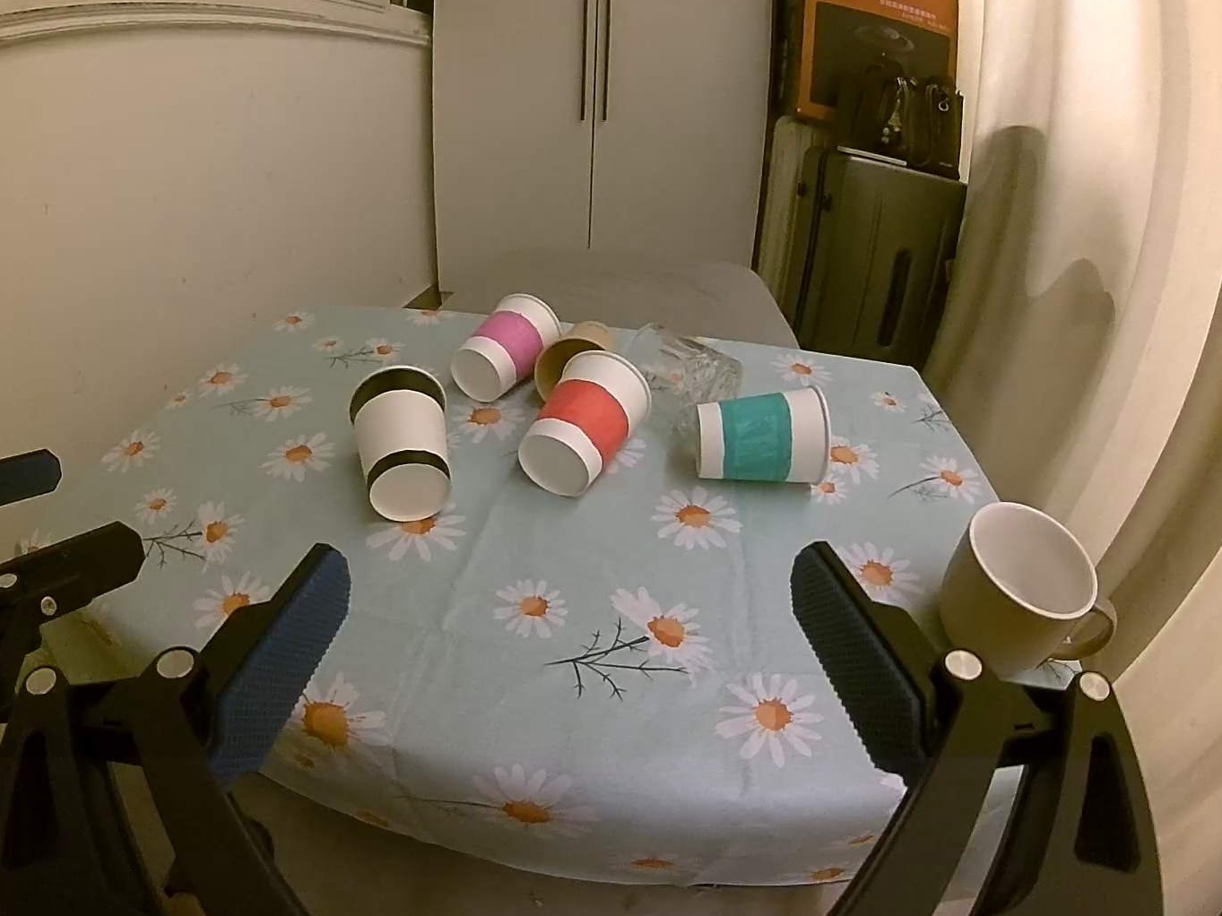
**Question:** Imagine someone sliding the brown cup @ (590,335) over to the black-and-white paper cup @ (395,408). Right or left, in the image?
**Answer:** Left.

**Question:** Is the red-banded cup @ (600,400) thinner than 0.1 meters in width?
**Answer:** Yes.

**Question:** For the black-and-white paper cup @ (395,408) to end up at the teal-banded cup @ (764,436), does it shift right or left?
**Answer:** Right.

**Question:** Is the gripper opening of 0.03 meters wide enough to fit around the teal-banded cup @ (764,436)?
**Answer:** No.

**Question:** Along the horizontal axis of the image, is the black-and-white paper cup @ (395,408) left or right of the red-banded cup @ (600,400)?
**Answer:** Left.

